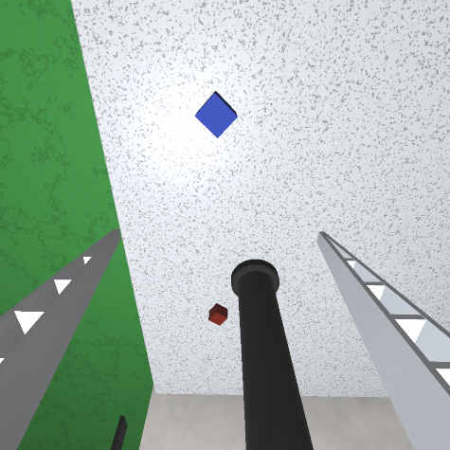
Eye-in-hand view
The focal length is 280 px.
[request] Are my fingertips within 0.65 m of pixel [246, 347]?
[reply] Yes.
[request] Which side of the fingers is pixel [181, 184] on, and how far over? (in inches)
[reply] Left 2.4 in.
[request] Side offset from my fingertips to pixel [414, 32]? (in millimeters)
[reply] Right 240 mm.
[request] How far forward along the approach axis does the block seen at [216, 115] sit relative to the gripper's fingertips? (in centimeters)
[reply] About 25.8 cm.
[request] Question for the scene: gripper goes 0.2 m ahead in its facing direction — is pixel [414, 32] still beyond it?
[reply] Yes.
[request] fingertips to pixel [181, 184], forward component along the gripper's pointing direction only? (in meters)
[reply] About 0.313 m.
